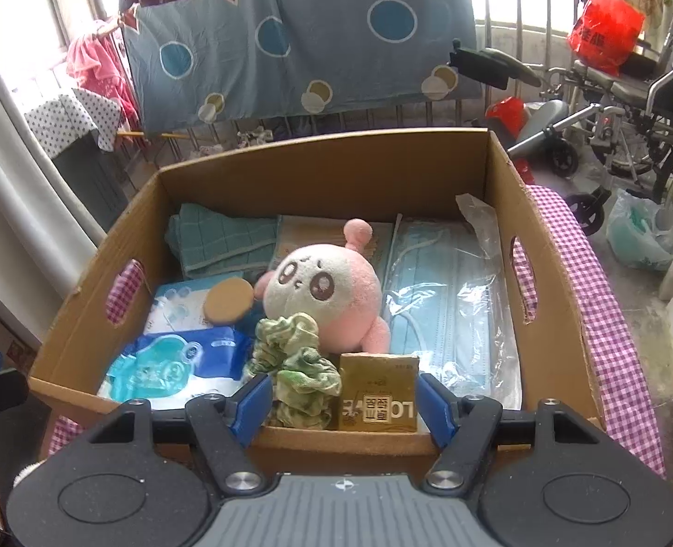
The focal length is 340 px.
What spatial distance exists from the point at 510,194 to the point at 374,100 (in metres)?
1.46

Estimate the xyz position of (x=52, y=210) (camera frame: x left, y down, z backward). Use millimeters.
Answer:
(933, -228, -844)

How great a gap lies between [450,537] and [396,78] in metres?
1.66

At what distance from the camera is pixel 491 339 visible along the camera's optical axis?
25.1 cm

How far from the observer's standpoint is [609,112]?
63.8 cm

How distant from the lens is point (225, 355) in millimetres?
262

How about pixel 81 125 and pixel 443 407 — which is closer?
pixel 443 407

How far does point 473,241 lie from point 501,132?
2.539 ft

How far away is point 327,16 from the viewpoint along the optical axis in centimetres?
120.9

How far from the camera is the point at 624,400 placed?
20.3 cm

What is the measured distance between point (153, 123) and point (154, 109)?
85mm

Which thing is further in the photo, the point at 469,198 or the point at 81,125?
the point at 81,125

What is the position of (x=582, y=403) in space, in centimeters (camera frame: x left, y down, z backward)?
(-11.6, 6.0, -12.5)

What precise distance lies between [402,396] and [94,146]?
61.70 inches

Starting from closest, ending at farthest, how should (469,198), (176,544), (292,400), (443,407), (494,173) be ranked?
(176,544) → (443,407) → (292,400) → (494,173) → (469,198)

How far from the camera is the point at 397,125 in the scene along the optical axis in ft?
5.32

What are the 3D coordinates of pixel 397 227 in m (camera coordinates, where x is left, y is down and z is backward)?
(-0.063, -0.048, -0.355)

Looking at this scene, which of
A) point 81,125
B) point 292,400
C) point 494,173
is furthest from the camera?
point 81,125

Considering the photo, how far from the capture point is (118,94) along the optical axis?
1.52 meters

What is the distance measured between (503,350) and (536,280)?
67 millimetres

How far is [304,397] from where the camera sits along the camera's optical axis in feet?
0.68

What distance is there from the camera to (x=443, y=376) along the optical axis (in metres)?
0.24

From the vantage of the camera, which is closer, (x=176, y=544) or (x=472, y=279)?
(x=176, y=544)
